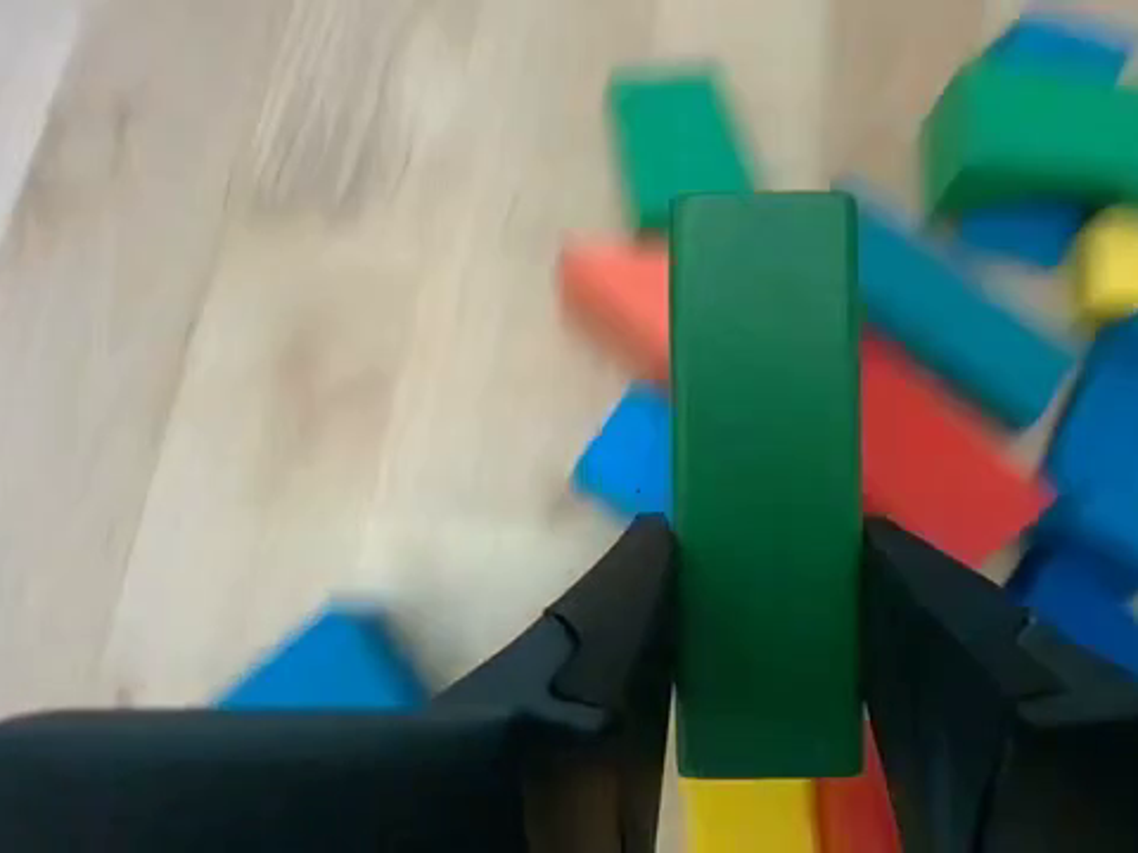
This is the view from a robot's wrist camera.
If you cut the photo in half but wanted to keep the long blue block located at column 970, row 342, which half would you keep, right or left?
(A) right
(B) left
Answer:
A
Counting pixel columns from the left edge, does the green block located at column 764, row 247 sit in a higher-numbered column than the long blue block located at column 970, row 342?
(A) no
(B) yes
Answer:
A
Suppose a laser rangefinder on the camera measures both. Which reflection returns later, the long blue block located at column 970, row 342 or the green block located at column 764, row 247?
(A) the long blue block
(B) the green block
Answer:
A
